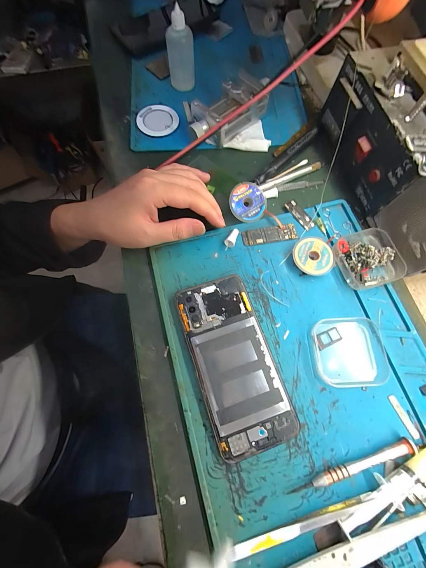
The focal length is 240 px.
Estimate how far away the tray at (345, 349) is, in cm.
23.2
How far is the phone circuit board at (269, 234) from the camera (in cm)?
27.8
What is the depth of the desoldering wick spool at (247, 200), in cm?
28.5
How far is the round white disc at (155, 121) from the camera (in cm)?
33.5
